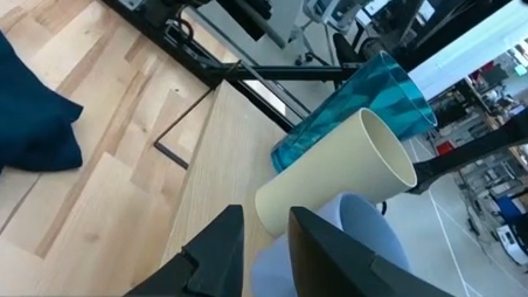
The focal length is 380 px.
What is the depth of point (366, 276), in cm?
6.6
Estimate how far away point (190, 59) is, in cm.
71.2
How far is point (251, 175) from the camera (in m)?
0.426
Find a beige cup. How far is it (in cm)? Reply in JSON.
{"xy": [355, 163], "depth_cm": 31.5}
